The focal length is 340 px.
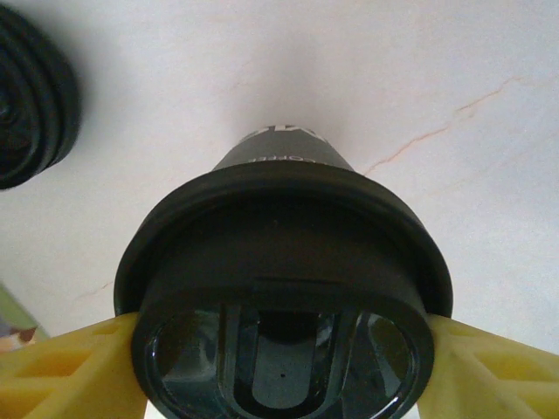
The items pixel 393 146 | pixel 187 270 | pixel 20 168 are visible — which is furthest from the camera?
pixel 393 146

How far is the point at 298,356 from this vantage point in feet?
0.26

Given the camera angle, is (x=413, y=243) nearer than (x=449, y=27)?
Yes

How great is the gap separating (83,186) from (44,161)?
53 millimetres

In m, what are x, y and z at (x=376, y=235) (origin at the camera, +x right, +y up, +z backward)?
(0.022, -0.006, -0.076)

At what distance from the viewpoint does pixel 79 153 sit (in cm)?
21.3

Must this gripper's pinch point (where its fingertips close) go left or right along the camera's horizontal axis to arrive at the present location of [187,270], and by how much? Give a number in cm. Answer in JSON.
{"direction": "left", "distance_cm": 1.9}

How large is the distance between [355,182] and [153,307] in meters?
0.05

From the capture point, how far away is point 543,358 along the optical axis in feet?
0.22

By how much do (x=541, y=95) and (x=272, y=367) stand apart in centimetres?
21.2

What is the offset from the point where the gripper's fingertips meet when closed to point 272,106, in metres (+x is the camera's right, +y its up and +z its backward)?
(-0.004, 0.093, -0.104)

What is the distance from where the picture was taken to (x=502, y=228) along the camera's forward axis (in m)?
0.22

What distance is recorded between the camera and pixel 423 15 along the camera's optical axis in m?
0.18

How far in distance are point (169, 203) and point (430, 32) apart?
6.88 inches

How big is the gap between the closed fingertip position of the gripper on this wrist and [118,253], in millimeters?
187

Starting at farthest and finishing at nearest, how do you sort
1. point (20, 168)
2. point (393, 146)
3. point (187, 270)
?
point (393, 146), point (20, 168), point (187, 270)

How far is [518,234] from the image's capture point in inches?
8.87

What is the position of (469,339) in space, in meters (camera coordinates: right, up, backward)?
(0.043, -0.029, -0.076)

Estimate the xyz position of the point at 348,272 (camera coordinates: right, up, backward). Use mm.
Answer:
(13, -12, -63)

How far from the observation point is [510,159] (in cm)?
20.6

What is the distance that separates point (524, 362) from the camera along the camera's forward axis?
0.07 metres

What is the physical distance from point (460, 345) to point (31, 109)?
0.19 metres

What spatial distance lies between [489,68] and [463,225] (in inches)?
3.78

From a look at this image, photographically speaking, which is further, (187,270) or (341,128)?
(341,128)

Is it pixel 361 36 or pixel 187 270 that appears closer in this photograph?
pixel 187 270

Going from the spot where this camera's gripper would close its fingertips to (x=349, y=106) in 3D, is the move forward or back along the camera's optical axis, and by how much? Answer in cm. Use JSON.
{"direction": "forward", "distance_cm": 10.3}

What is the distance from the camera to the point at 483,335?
7.8cm
